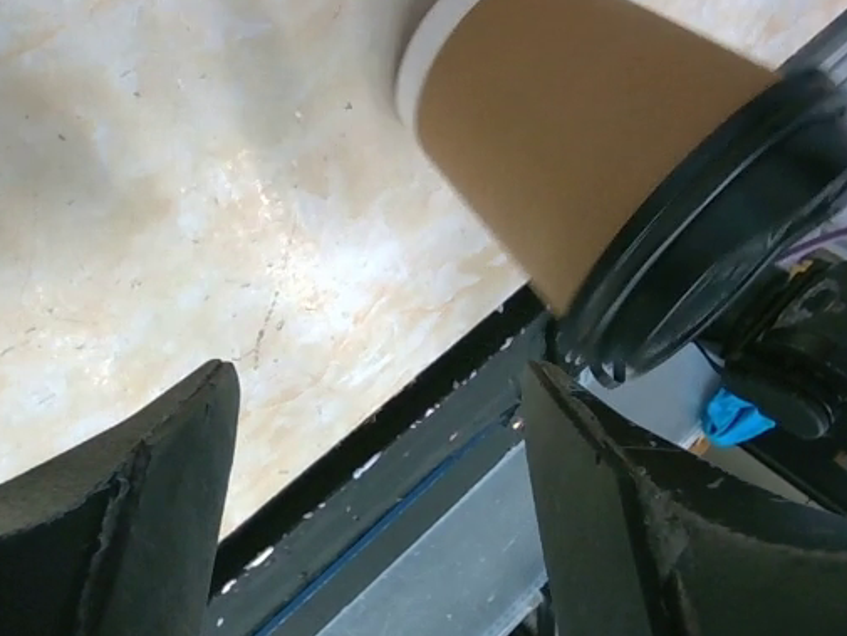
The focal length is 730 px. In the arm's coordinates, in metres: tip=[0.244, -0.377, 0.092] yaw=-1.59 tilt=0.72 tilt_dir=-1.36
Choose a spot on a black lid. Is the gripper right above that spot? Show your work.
Black lid: pixel (782, 163)
Spot straight below the gripper: (191, 210)
Offset right in the picture ≈ 0.079 m
Offset up in the picture ≈ 0.035 m
Picture right, in the arm's axes = (cos(yaw), sin(yaw)) = (cos(-1.59), sin(-1.59)) = (-0.019, -1.000)
Picture up, in the arm's axes = (-sin(yaw), cos(yaw)) = (1.000, -0.019)
Move = offset right × picture right + offset up × picture up = 0.079 × (-0.019, -1.000) + 0.035 × (1.000, -0.019) = (0.033, -0.080) m
Goal = tip + move = (0.244, -0.377) + (0.033, -0.080) = (0.277, -0.457) m
Distance to move = √(0.033² + (-0.080)²) = 0.087 m
Lined up (within 0.02 m)? 0.087 ≥ 0.02, so no
